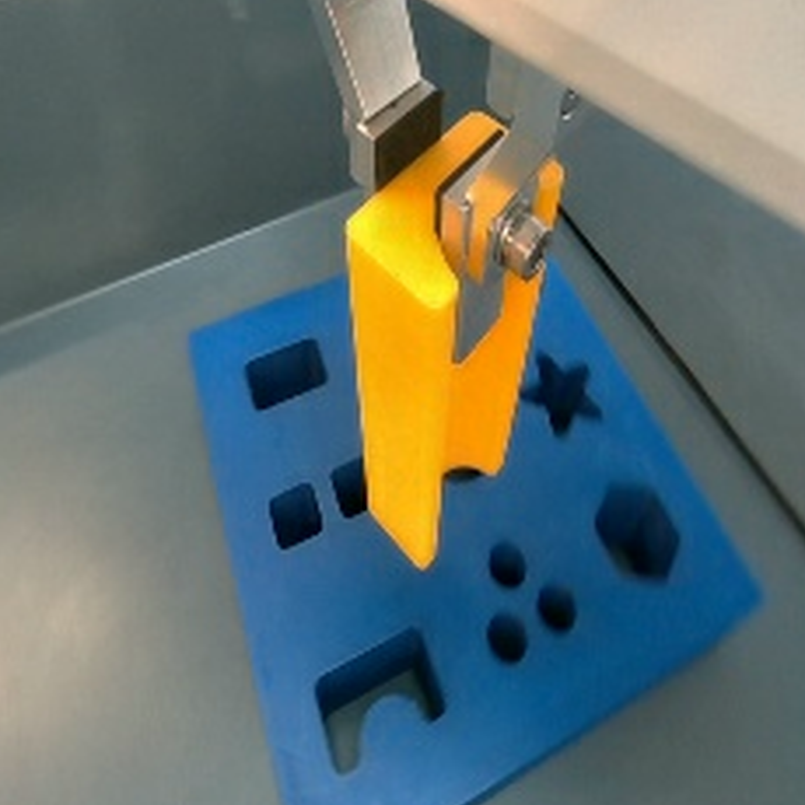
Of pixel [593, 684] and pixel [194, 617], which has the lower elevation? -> pixel [194, 617]
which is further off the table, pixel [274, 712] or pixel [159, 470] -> pixel [274, 712]
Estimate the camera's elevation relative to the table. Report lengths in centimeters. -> 29.2
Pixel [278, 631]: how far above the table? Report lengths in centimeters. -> 4.9
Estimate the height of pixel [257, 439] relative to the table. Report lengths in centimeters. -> 5.0
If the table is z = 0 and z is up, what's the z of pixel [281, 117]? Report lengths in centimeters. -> 5.9
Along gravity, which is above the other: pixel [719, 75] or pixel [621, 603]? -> pixel [719, 75]
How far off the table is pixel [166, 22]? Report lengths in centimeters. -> 11.9
